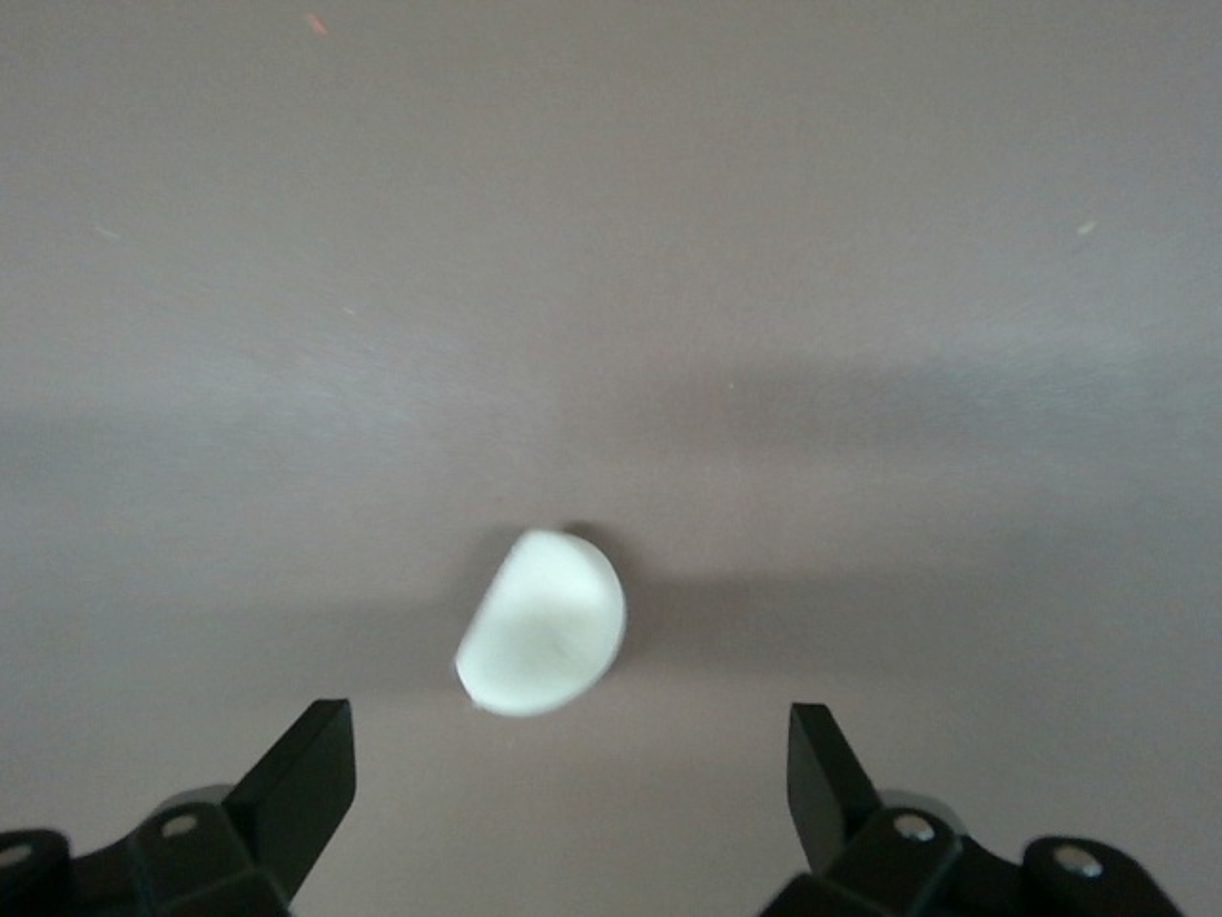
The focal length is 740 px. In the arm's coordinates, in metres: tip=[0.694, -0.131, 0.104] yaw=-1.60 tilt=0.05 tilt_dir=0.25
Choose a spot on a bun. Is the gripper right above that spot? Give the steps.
Bun: pixel (543, 621)
Spot straight below the gripper: (591, 636)
Gap right in the picture ≈ -0.017 m
Gap up in the picture ≈ 0.006 m
Picture right, in the arm's axes = (cos(yaw), sin(yaw)) = (cos(-1.60), sin(-1.60)) = (-0.029, -1.000)
Picture up, in the arm's axes = (-sin(yaw), cos(yaw)) = (1.000, -0.029)
Move = gap right · picture right + gap up · picture up = -0.017 · (-0.029, -1.000) + 0.006 · (1.000, -0.029) = (0.006, 0.017) m
New position = tip + move = (0.694, -0.131) + (0.006, 0.017) = (0.700, -0.114) m
Length of the move = √(0.006² + 0.017²) = 0.018 m
Lined up (within 0.02 m)? 0.018 < 0.02, so yes
